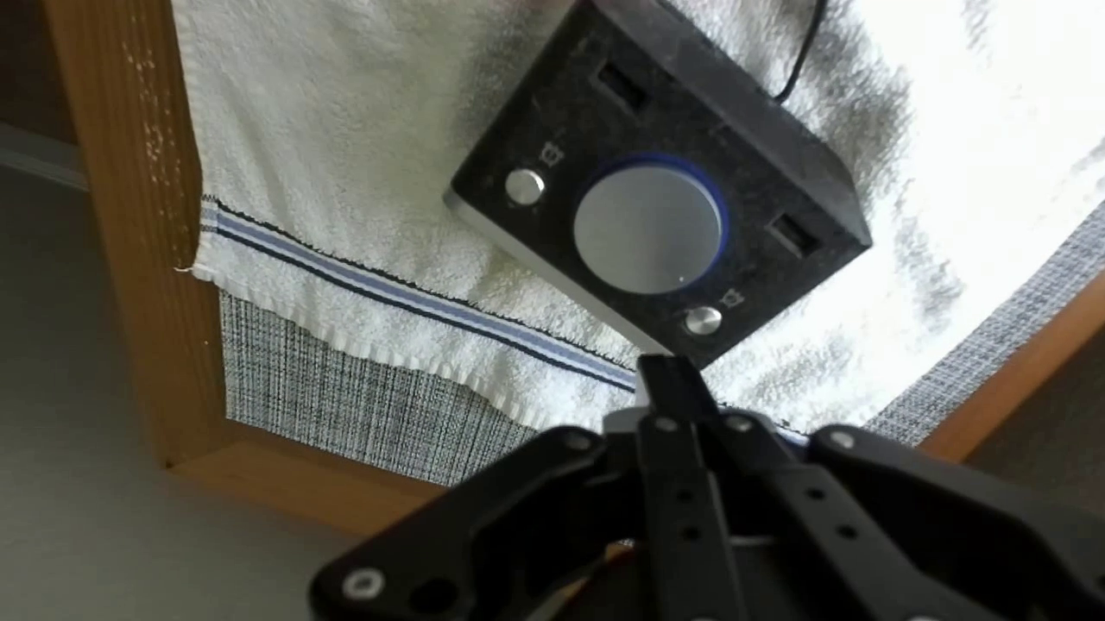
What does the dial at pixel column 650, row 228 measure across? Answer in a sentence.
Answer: To fit around the dial at pixel column 650, row 228, the fingers should spread 3.9 cm.
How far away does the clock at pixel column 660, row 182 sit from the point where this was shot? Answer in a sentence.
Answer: The depth at the clock at pixel column 660, row 182 is 15.8 cm.
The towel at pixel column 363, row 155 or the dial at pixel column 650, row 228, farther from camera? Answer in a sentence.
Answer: Out of the towel at pixel column 363, row 155 and the dial at pixel column 650, row 228, the one further from the camera is the towel.
